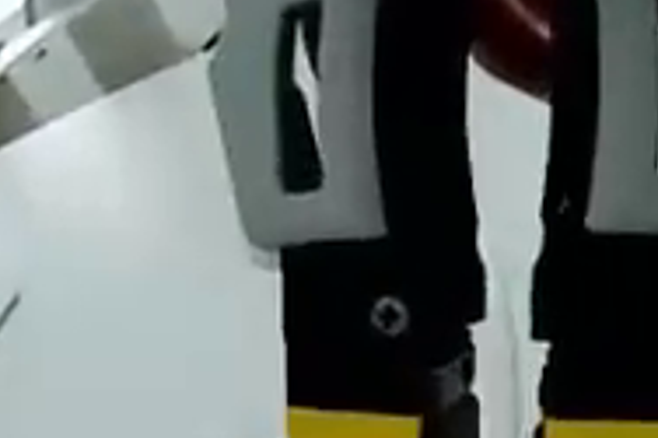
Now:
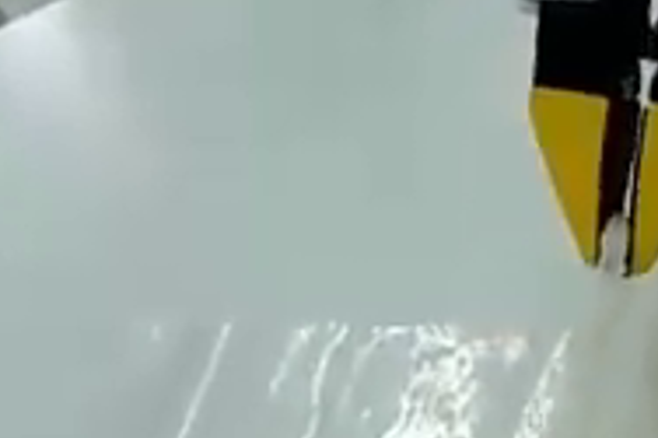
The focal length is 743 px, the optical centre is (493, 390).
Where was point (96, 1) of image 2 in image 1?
[132, 100]
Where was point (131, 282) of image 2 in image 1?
[189, 381]
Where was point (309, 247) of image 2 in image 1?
hidden
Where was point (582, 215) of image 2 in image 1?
hidden
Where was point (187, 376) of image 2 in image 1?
out of view
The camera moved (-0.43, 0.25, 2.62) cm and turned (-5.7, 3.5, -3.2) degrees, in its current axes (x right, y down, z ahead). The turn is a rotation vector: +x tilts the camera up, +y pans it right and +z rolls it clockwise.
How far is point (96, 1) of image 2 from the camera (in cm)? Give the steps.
Same point in image 1: (132, 100)
Lens distortion: too large to triangulate
Depth ≈ 69.5 cm
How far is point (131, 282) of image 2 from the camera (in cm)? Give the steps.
Same point in image 1: (189, 381)
Lens distortion: too large to triangulate
Depth ≈ 31.0 cm
